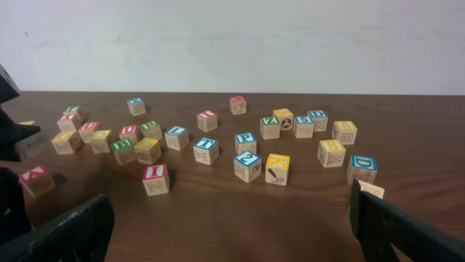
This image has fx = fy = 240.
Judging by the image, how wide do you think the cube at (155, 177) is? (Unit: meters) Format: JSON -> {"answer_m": 0.033}
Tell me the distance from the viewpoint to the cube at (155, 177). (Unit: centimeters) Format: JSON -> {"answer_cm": 31.7}
